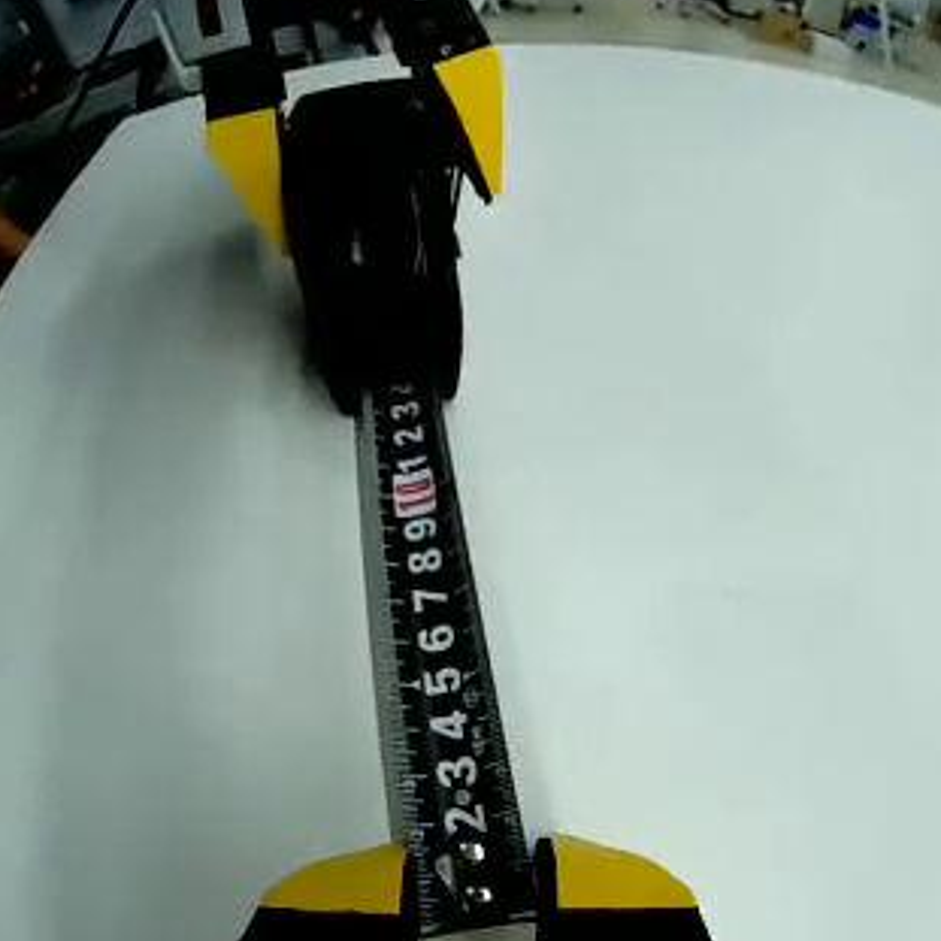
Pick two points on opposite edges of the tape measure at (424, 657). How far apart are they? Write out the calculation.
True size ≈ 2.4 cm
Endpoints: (374, 668), (484, 646)
Size in pixels = sqrt((484 - 374)^2 + (668 - 646)^2) = 112 px
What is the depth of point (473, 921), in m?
0.101
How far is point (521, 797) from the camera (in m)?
0.129
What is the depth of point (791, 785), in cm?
12.7
